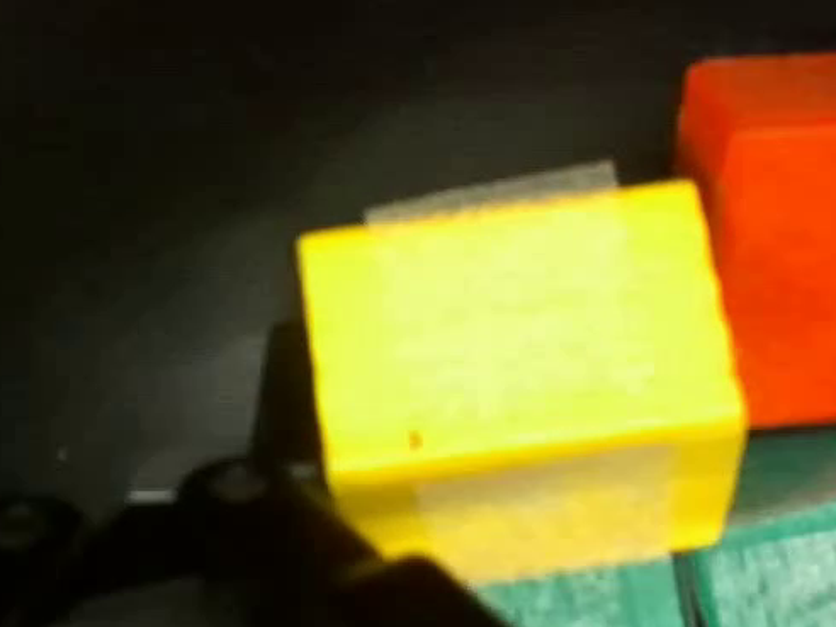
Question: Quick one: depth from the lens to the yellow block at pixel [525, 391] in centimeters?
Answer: about 12.6 centimeters

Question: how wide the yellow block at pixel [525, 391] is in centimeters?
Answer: about 4.2 centimeters

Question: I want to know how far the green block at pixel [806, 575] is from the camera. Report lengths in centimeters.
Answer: about 14.6 centimeters

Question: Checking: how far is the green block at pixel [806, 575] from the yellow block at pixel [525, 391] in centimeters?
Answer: about 4.6 centimeters

